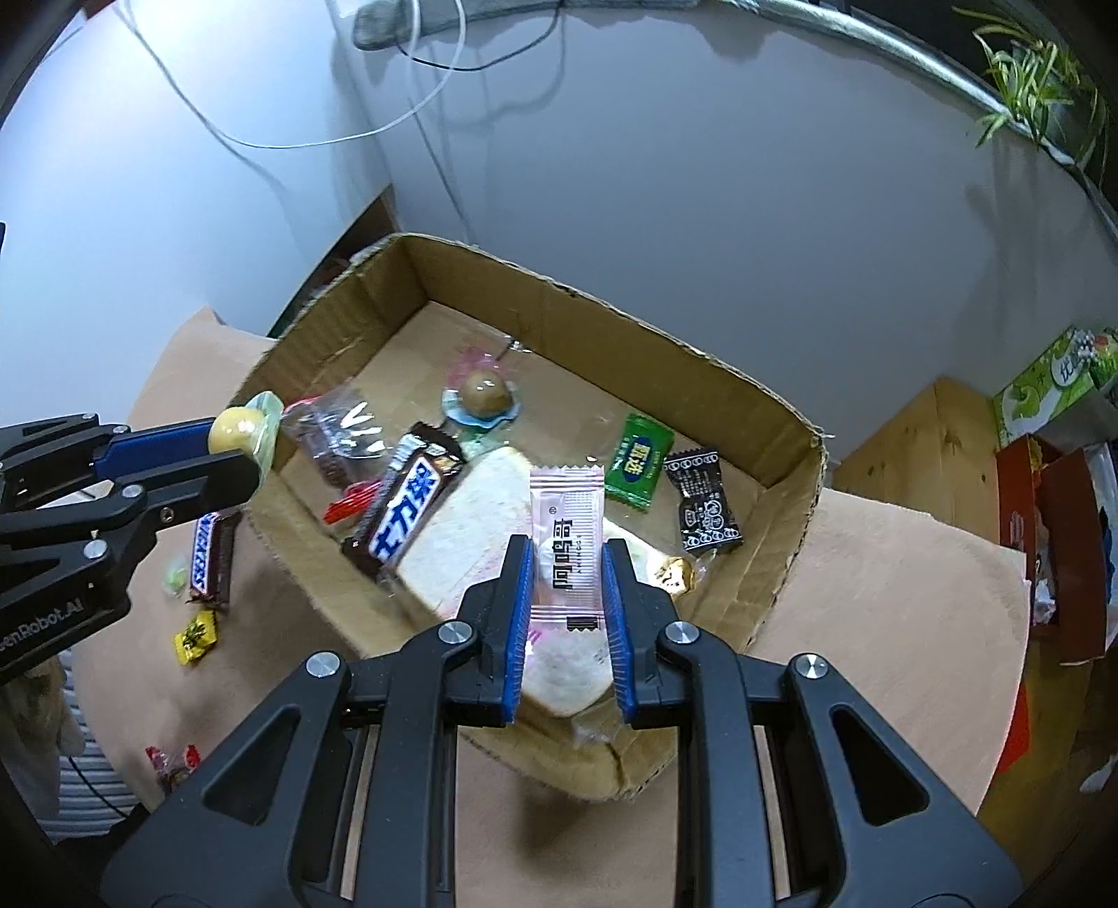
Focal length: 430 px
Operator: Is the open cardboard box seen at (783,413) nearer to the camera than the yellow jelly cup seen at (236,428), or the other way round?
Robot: yellow jelly cup
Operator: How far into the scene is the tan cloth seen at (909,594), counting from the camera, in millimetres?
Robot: 177
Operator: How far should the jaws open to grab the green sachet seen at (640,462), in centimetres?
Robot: 2.5
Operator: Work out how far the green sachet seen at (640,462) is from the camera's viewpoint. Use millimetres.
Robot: 207
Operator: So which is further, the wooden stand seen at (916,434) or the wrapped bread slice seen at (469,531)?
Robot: wooden stand
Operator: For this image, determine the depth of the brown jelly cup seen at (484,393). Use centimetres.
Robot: 21.8
